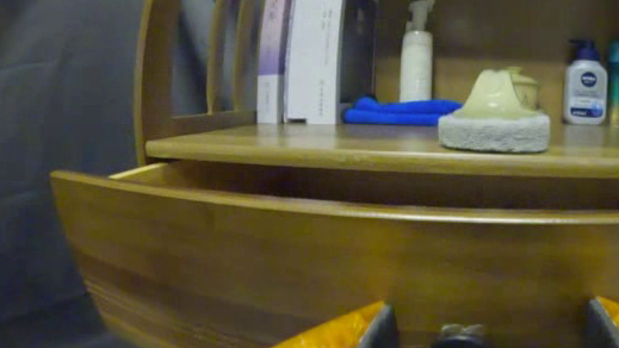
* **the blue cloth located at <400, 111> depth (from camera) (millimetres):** 416
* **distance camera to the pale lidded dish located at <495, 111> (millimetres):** 207
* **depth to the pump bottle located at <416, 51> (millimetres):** 484
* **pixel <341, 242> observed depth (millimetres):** 152
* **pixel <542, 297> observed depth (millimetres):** 122
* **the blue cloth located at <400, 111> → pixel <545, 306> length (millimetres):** 327
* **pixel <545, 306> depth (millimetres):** 122
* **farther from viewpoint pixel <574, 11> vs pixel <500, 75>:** pixel <574, 11>
